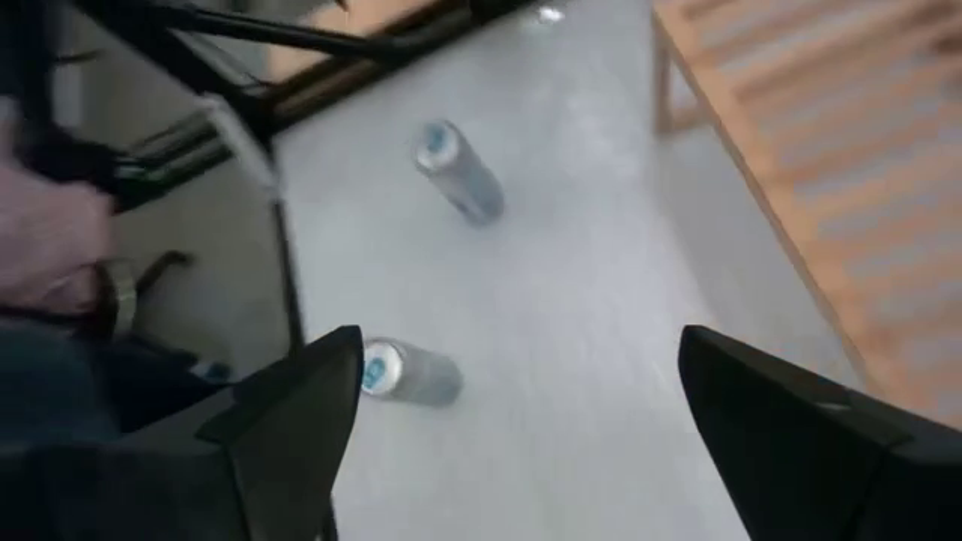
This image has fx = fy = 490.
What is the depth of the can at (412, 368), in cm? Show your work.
Real size ≈ 4.5 cm
Edge pixels: (408, 401), (416, 347)
Apparent size = √((416 − 408)² + (401 − 347)²) = 55 px
Distance from the camera = focal length × real size ÷ apparent size = 490 × 4.5 ÷ 55 = 40.1 cm
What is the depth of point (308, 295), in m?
0.612
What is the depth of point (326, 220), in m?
0.636
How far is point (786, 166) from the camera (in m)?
0.310
